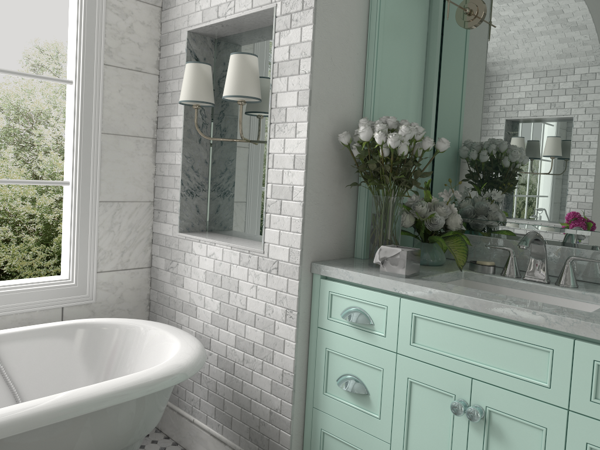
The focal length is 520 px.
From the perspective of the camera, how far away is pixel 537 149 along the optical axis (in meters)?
2.28

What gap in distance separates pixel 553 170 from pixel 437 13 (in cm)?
98

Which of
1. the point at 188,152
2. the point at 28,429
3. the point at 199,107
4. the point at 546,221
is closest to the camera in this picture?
the point at 28,429

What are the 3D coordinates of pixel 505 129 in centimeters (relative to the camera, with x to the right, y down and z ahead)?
(94, -34, 238)

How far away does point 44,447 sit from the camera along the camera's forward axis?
166 centimetres

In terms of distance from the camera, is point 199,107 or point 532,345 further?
point 199,107

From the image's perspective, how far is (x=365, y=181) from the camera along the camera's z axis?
7.29ft

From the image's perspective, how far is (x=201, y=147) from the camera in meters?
2.90

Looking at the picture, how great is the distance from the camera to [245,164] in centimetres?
273

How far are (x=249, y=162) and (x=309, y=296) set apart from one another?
83 centimetres

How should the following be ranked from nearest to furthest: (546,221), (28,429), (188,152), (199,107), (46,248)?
(28,429) → (546,221) → (199,107) → (188,152) → (46,248)

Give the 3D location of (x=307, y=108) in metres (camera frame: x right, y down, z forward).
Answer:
(0.03, -0.39, 2.16)

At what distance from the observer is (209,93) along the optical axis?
261 cm

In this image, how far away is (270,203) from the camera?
2.32 metres

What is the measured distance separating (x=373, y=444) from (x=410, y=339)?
18.4 inches

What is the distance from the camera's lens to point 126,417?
1872 millimetres

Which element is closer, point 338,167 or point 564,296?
point 564,296

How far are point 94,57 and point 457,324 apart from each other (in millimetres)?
2208

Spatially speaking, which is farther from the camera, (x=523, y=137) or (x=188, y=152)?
(x=188, y=152)

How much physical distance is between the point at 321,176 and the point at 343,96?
38cm

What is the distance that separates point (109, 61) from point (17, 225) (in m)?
5.43

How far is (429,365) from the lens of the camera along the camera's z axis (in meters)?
1.84

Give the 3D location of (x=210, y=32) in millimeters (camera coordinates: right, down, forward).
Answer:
(-479, -915, 2784)
